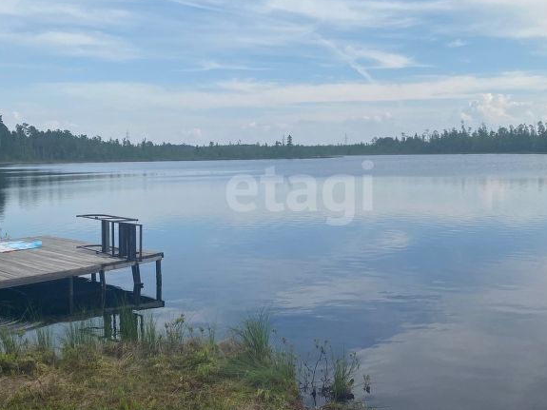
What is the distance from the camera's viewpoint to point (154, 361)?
9.71 meters

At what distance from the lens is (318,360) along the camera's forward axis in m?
10.8

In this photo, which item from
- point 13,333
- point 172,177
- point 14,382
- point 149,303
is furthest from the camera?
point 172,177

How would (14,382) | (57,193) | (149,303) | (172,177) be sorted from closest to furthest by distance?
(14,382) → (149,303) → (57,193) → (172,177)

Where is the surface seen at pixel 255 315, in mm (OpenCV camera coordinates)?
(-385, 2404, 14082)

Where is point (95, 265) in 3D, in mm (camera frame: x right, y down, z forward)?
(-3977, 1361, 14601)

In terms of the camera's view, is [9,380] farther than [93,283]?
No

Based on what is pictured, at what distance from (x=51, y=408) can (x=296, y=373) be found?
3.75 meters

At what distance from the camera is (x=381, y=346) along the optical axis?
38.0ft

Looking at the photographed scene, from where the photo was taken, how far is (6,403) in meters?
7.88

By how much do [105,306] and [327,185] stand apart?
128 ft

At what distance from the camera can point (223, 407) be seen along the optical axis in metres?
7.90

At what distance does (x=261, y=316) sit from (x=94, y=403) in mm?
5923

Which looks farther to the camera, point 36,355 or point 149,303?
point 149,303

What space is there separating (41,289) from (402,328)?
9.20 metres

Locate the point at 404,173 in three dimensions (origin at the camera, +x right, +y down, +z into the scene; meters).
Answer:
(13.66, -3.25, 65.97)

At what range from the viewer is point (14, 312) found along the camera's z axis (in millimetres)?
14160

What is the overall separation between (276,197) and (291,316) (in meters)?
28.9

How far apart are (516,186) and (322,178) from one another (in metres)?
22.7

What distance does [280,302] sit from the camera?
15119mm

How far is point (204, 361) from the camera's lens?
962 centimetres

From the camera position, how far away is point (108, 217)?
53.9ft
